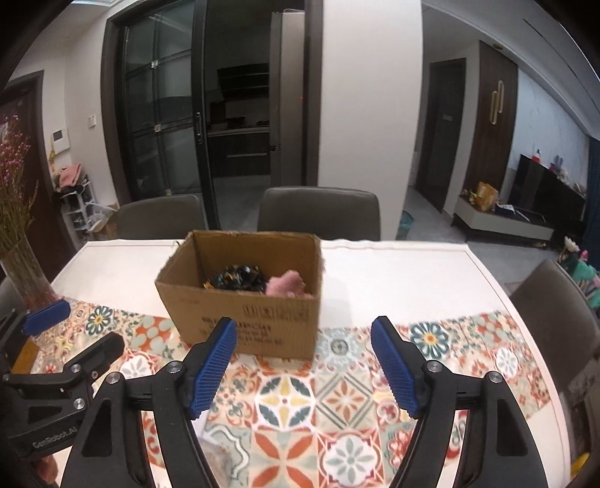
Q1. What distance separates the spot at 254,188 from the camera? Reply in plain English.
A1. About 2.982 meters from the camera.

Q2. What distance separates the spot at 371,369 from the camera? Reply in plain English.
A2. About 0.342 meters from the camera.

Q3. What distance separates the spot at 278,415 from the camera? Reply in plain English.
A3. About 0.279 meters from the camera.

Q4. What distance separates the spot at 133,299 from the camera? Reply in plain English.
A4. About 0.438 meters from the camera.

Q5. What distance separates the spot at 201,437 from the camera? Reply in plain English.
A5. About 0.235 meters from the camera.

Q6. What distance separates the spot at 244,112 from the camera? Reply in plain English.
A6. About 2.923 meters from the camera.

